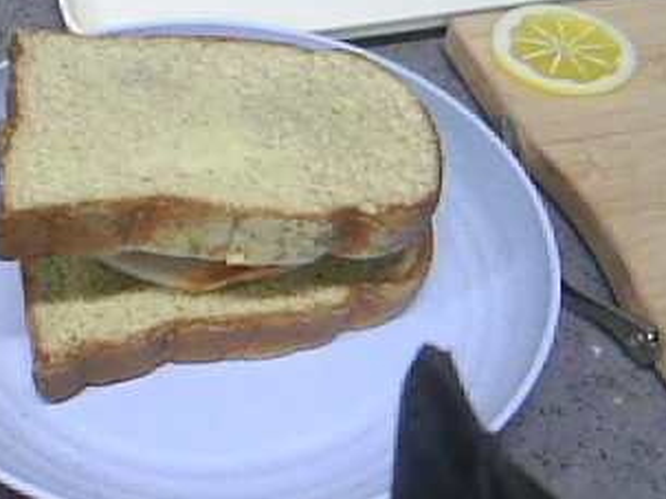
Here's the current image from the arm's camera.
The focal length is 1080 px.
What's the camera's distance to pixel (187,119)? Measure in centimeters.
34

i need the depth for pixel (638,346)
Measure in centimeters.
37

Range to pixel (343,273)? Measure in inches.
14

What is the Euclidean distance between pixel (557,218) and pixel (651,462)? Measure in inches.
4

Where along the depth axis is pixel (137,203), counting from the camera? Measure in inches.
12

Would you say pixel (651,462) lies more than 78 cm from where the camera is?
no

